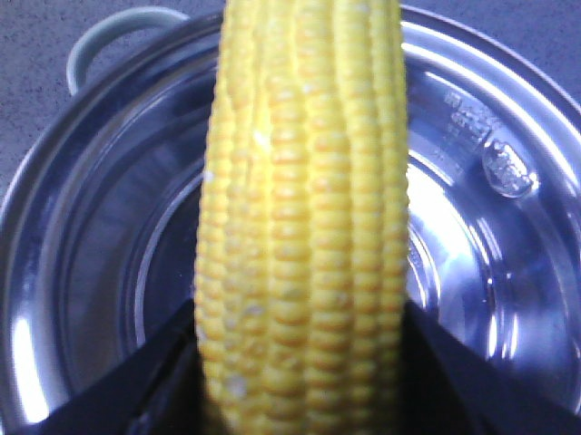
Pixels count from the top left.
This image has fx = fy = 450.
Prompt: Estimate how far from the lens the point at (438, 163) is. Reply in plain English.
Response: Measured from the camera, the point at (438, 163) is 23.2 cm away.

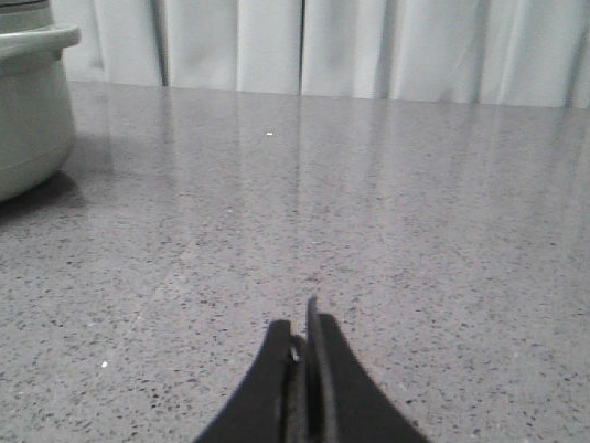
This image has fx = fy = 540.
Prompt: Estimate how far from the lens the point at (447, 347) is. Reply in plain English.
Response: Measured from the camera, the point at (447, 347) is 26.3 cm away.

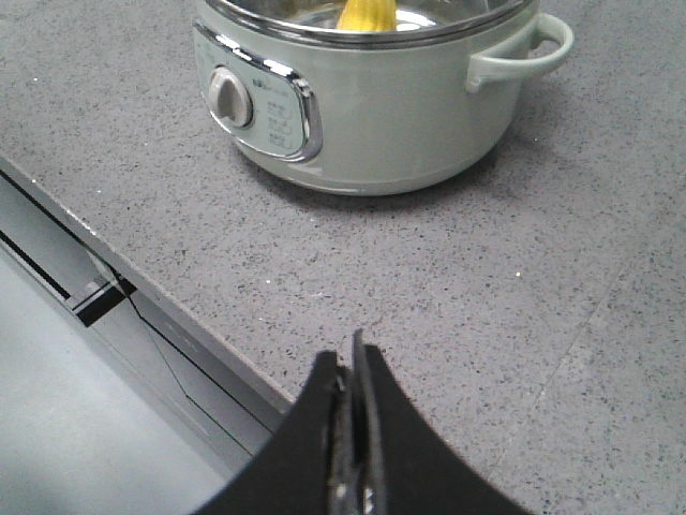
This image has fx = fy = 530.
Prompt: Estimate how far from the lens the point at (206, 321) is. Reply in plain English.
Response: Measured from the camera, the point at (206, 321) is 33.7 cm away.

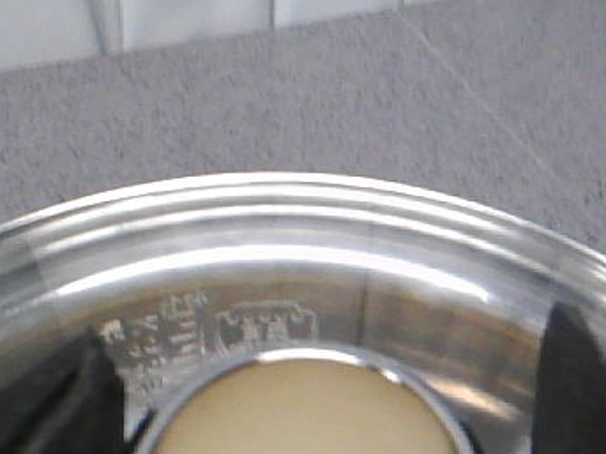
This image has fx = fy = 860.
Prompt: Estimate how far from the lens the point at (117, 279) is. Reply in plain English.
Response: Measured from the camera, the point at (117, 279) is 21.2 cm away.

